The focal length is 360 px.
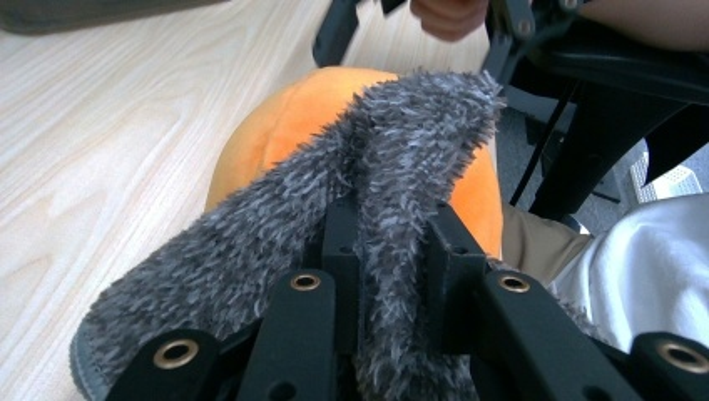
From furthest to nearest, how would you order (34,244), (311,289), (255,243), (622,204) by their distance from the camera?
(622,204)
(34,244)
(255,243)
(311,289)

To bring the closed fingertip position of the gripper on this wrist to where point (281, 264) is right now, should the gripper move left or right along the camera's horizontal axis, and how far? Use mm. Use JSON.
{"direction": "left", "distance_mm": 28}

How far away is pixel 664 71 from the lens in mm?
333

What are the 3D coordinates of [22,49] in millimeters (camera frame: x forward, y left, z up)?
(248, 228, 104)

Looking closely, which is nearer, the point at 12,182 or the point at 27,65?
the point at 12,182

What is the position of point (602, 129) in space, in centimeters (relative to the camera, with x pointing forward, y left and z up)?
(41.6, -28.7, 8.2)

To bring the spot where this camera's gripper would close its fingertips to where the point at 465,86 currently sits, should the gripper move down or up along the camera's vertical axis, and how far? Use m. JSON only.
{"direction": "up", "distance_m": 0.038}

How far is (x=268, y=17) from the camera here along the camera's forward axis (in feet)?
1.11

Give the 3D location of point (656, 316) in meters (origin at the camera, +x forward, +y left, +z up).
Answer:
(0.270, -0.226, -0.087)

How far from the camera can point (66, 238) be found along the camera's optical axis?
0.591 ft

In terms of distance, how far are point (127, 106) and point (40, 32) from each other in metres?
0.10

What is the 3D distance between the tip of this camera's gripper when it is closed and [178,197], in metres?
0.14

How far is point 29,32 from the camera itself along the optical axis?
0.26 m

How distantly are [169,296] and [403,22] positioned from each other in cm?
38.1

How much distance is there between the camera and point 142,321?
85 millimetres

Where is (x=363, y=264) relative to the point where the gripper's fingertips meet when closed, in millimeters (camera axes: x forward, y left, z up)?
(-29, 7, -7)

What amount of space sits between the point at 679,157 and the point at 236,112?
4.162 ft

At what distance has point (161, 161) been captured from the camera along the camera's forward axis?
0.22 metres

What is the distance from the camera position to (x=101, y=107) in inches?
9.18

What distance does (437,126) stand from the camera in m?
0.09

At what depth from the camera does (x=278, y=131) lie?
0.13m

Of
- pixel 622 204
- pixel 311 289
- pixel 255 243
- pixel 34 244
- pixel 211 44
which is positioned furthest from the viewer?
pixel 622 204

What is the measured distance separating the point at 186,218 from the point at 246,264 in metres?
0.13

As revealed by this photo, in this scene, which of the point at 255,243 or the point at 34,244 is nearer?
the point at 255,243

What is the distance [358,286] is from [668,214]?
0.39m

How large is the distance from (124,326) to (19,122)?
20.9 cm
